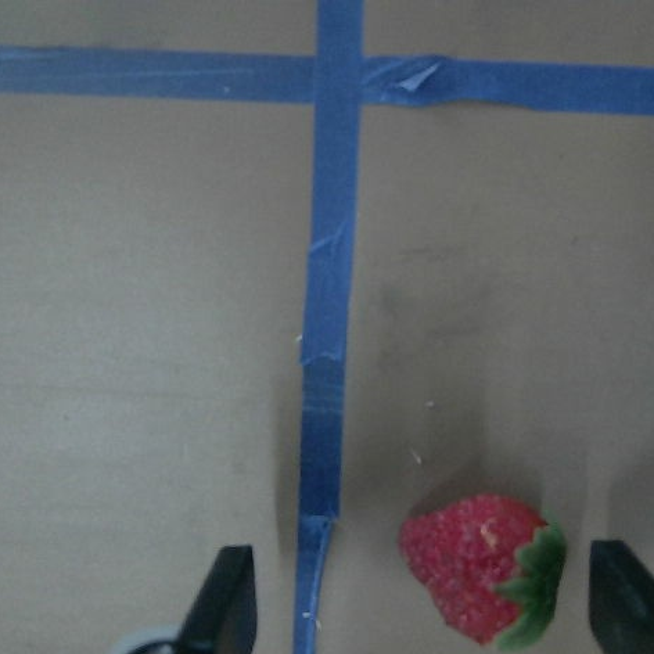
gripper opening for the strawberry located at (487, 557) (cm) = 3.2
